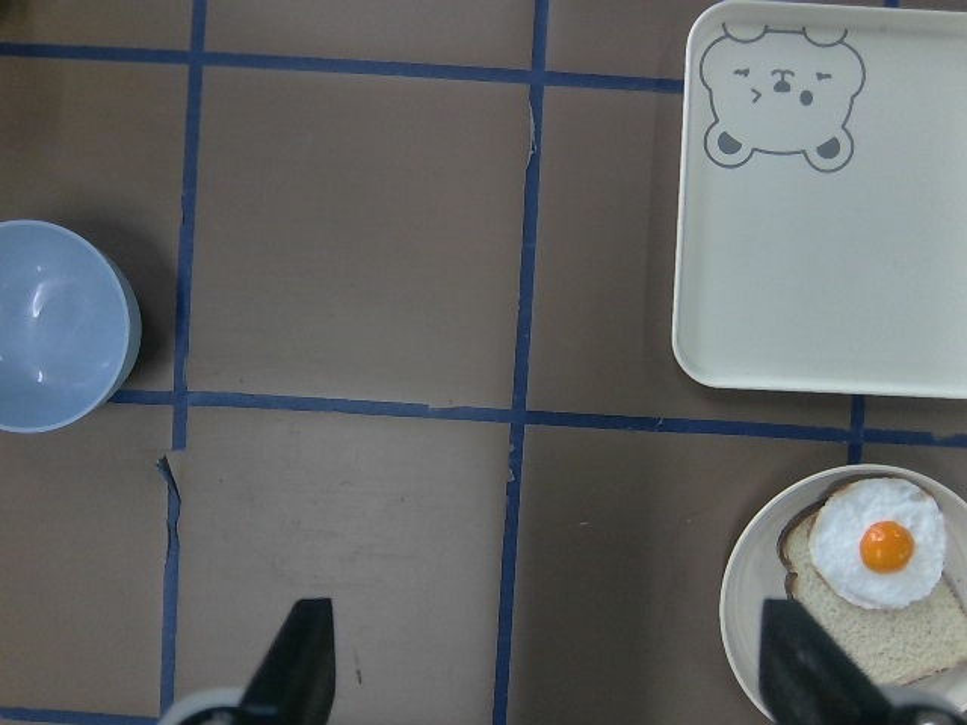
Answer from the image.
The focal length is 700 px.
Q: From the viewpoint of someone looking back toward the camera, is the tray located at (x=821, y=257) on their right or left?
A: left
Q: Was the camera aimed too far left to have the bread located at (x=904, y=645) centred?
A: yes
